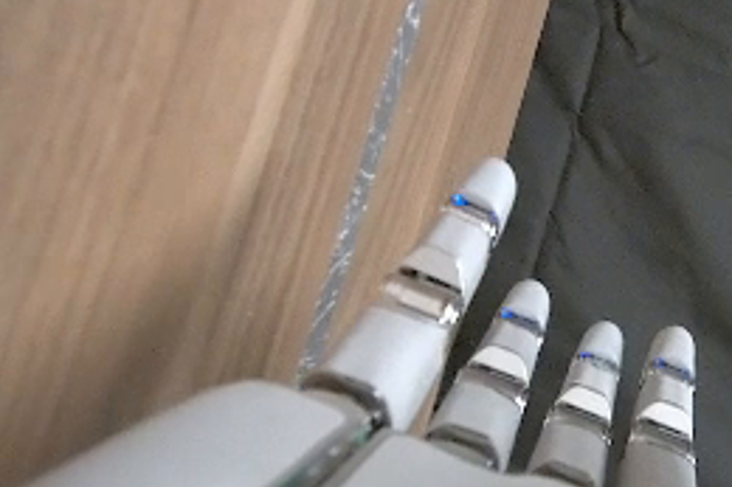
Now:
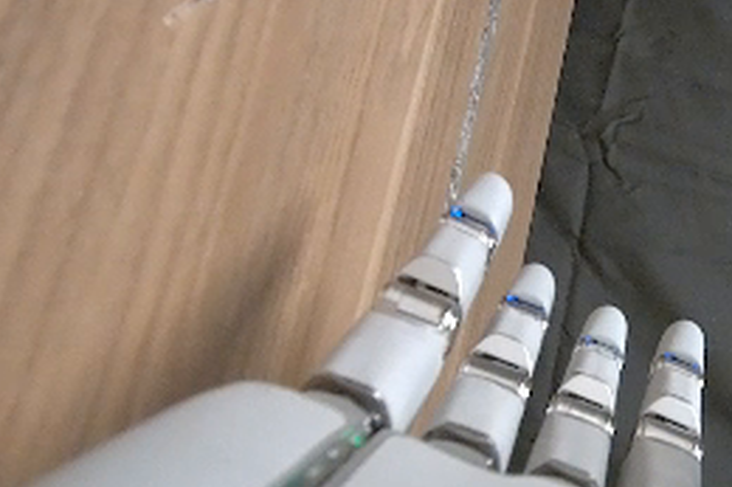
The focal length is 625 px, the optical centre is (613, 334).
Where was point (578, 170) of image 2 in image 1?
[586, 32]
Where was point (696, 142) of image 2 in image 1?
[727, 18]
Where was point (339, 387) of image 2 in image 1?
on the gripper
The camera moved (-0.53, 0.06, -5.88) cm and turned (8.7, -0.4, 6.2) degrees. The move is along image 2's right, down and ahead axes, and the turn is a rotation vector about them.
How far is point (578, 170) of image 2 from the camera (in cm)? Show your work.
Same point in image 1: (586, 32)
Lens distortion: small, but non-square pixels can throw off triangulation
Depth by eye ~ 65.3 cm
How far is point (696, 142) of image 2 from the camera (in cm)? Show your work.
Same point in image 1: (727, 18)
Lens distortion: small, but non-square pixels can throw off triangulation
Depth by eye ~ 67.9 cm
